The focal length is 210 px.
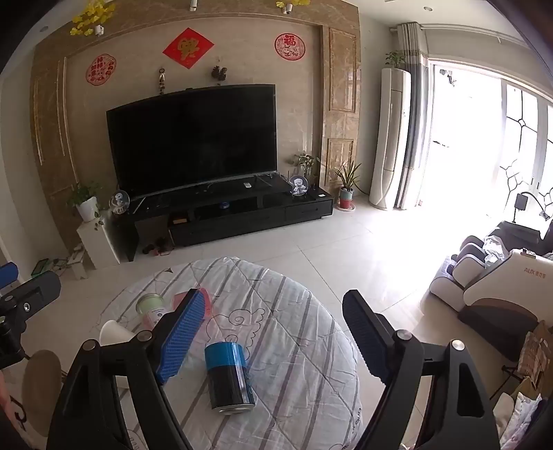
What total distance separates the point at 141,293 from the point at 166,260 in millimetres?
1322

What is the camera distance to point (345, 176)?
2.270 m

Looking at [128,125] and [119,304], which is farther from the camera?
[128,125]

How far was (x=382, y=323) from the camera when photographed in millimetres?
80

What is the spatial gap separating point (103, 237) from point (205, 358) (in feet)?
5.646

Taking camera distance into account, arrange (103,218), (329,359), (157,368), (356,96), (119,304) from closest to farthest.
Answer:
(157,368), (329,359), (119,304), (103,218), (356,96)

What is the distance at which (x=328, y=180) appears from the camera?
7.571ft

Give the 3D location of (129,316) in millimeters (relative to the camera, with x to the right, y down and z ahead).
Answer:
(-329, 181, 382)

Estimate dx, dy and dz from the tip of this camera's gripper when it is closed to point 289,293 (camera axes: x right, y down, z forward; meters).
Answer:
(0.037, 0.087, 0.332)

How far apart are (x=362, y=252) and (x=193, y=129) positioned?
1.735 m

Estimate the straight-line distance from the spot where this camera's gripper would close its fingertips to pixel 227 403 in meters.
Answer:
0.216

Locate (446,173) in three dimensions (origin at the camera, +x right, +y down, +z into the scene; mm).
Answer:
(2845, -1038, 2502)

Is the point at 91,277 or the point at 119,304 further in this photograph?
the point at 91,277

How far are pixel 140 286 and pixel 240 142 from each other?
1.535m

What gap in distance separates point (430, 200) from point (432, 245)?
4.195ft

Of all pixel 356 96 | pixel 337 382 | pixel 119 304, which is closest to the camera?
pixel 337 382

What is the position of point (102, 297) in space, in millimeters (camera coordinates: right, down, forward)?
(-1358, 480, 1242)

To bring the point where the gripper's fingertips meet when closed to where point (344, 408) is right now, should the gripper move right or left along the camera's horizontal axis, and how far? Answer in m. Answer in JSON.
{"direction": "right", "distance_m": 0.114}

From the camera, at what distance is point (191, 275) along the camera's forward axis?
50.5 cm

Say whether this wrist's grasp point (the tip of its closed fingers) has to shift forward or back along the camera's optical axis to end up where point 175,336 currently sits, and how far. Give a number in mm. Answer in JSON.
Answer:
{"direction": "back", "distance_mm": 53}

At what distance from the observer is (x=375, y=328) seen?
0.254 ft

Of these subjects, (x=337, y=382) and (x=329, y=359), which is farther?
(x=329, y=359)

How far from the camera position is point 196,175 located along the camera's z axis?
1.692m

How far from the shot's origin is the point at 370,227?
2.034 metres

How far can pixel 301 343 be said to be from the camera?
13.96 inches

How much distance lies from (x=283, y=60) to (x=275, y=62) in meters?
0.088

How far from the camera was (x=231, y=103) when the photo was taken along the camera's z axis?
1459 millimetres
